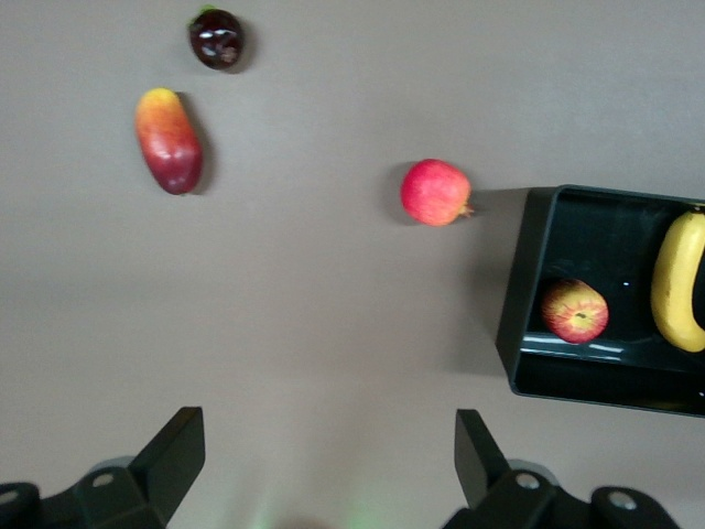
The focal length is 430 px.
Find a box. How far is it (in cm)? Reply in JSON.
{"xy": [518, 321], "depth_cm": 49.4}
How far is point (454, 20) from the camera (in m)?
0.49
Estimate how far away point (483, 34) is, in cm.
48.9
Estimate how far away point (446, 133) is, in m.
0.52
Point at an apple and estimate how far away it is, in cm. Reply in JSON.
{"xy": [574, 311], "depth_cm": 50.0}
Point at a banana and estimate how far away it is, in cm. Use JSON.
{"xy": [678, 280], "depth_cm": 51.0}
